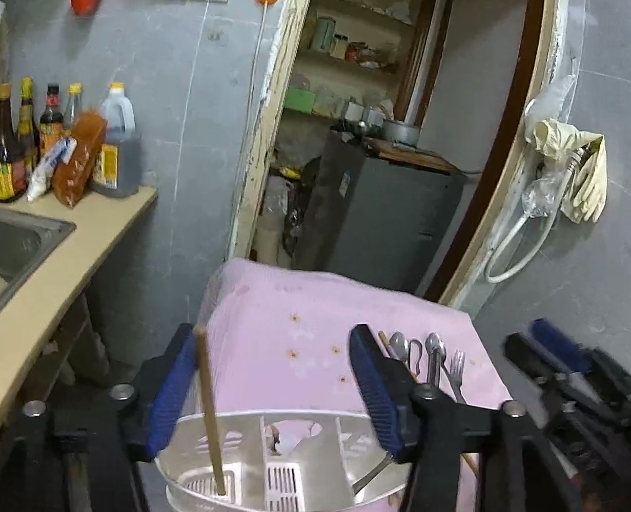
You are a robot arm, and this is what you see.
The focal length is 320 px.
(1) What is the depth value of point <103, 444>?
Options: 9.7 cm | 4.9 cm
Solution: 4.9 cm
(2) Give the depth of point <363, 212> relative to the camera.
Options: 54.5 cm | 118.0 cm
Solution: 118.0 cm
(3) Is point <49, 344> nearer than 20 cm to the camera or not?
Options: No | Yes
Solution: No
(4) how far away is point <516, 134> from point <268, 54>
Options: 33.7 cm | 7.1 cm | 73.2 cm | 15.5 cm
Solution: 73.2 cm
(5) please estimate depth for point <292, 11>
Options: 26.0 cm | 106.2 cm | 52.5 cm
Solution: 52.5 cm
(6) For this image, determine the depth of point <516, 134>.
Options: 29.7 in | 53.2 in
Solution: 29.7 in
